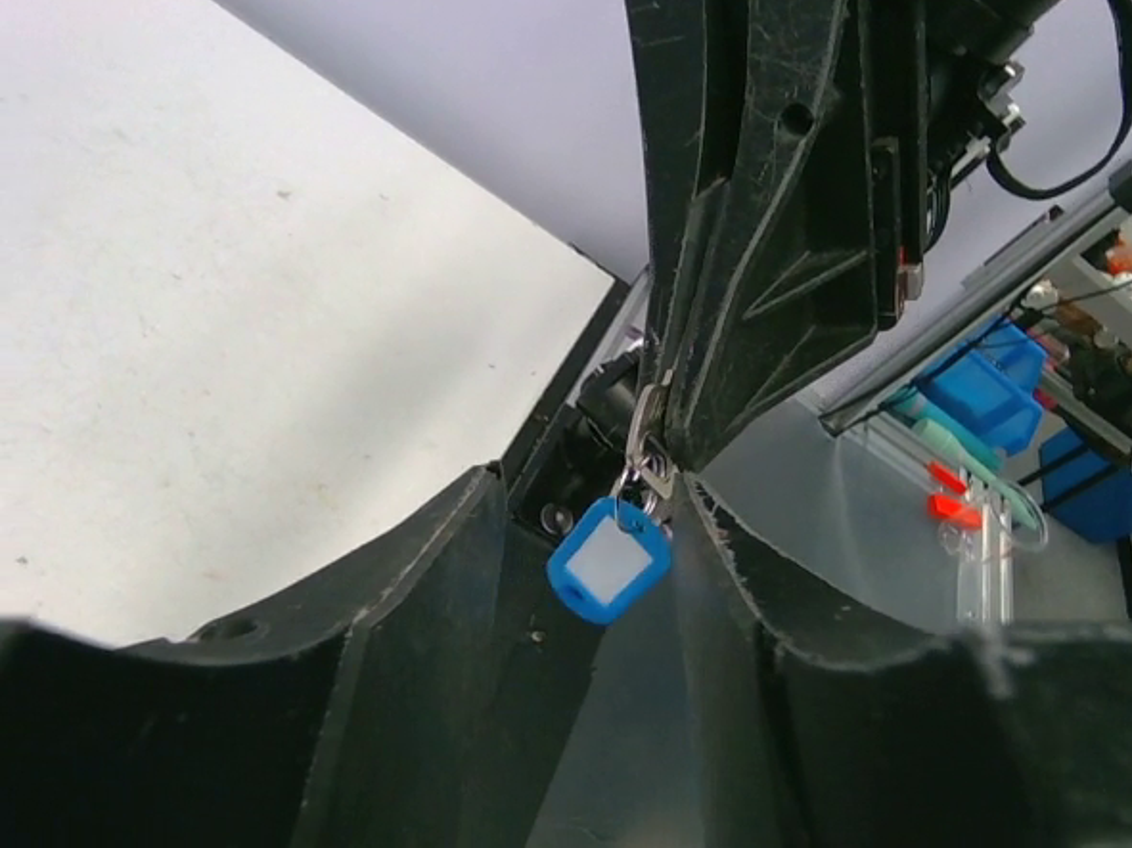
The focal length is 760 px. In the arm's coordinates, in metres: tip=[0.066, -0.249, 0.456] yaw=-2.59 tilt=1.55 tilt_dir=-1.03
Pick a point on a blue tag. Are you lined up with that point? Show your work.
Blue tag: pixel (610, 563)
Going straight down, the gripper lands at: (269, 810)
Error right in the image ≈ 0.018 m
Error up in the image ≈ -0.004 m
Image right, in the arm's axes = (cos(yaw), sin(yaw)) = (cos(-2.59), sin(-2.59)) = (-0.852, -0.524)
Image up, in the arm's axes = (-sin(yaw), cos(yaw)) = (0.524, -0.852)
Move = error right · image right + error up · image up = 0.018 · (-0.852, -0.524) + (-0.004) · (0.524, -0.852) = (-0.017, -0.006) m
Goal = tip + move = (0.066, -0.249) + (-0.017, -0.006) = (0.049, -0.255) m
Distance to move = √((-0.017)² + (-0.006)²) = 0.018 m
Lined up (within 0.02 m)? 0.018 < 0.02, so yes
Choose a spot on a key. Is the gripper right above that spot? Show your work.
Key: pixel (640, 427)
Going straight down, the gripper lands at: (269, 810)
Error right in the image ≈ 0.014 m
Error up in the image ≈ 0.019 m
Image right, in the arm's axes = (cos(yaw), sin(yaw)) = (cos(-2.59), sin(-2.59)) = (-0.852, -0.524)
Image up, in the arm's axes = (-sin(yaw), cos(yaw)) = (0.524, -0.852)
Move = error right · image right + error up · image up = 0.014 · (-0.852, -0.524) + 0.019 · (0.524, -0.852) = (-0.002, -0.024) m
Goal = tip + move = (0.066, -0.249) + (-0.002, -0.024) = (0.064, -0.273) m
Distance to move = √((-0.002)² + (-0.024)²) = 0.024 m
Lined up (within 0.02 m)? 0.024 ≥ 0.02, so no
